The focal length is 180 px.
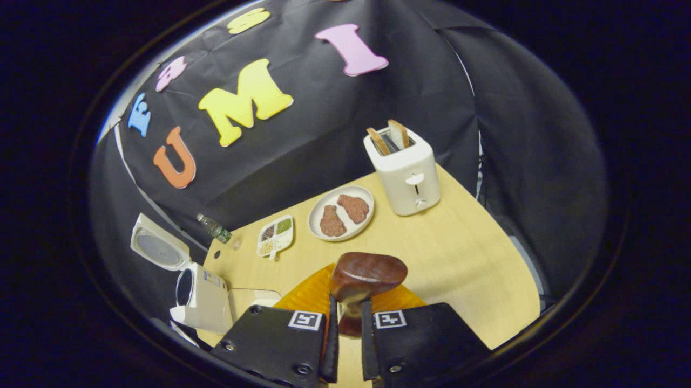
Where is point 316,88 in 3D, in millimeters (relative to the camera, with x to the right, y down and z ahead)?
(-108, -446, 509)

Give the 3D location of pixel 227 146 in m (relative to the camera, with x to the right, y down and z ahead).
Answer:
(-0.501, -0.241, 0.580)

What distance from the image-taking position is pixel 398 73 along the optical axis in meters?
0.48

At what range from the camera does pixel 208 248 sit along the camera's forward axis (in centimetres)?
85.8

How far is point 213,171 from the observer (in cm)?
61.9

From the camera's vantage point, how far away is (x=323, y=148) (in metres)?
0.64

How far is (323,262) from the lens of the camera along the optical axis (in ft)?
1.31

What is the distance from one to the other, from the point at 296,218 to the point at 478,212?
55.0 cm

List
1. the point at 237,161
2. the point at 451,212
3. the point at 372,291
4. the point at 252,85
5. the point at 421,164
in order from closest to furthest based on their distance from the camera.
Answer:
the point at 372,291
the point at 421,164
the point at 451,212
the point at 252,85
the point at 237,161

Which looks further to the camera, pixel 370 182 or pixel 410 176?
pixel 370 182

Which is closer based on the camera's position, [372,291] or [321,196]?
[372,291]

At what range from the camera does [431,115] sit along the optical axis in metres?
0.59

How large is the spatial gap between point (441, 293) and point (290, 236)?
448mm

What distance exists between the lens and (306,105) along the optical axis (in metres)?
0.54

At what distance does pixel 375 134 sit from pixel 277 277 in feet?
1.64

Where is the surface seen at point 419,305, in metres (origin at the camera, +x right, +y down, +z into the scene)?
(0.043, 0.073, 0.077)

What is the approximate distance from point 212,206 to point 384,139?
34.28 inches

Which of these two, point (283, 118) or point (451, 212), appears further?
point (283, 118)

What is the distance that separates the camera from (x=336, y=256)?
0.40m

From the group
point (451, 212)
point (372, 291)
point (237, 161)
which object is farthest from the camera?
point (237, 161)

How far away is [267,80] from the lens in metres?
0.46

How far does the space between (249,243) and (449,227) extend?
0.68 metres

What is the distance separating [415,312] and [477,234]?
0.31 m
